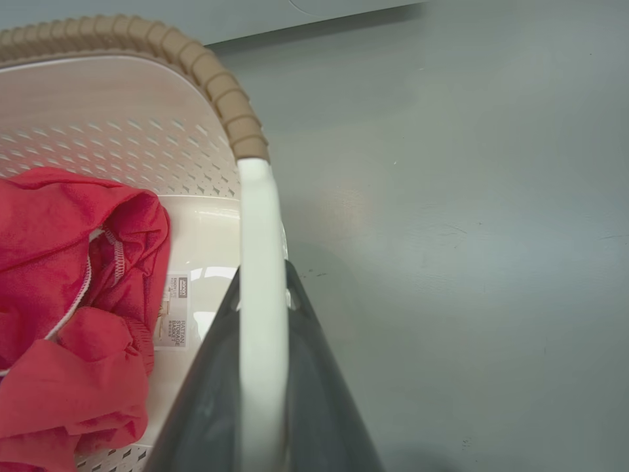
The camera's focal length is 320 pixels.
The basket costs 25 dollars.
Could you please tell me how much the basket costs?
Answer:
25 dollars
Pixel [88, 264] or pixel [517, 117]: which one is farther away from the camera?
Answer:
Pixel [517, 117] is farther.
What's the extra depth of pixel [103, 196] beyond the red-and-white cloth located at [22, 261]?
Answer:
By about 28 mm.
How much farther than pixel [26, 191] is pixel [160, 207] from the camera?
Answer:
Estimated 50 mm.
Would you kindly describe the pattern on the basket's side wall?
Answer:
The side wall has rows of small holes through it.
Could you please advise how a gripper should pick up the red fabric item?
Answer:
Pinch a raised fold of the fabric gently and lift it slowly so it doesn't snag on the basket.
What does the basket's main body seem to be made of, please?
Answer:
It seems to be made of smooth, light-coloured plastic.
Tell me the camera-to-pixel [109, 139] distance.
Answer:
Maybe 181 mm.
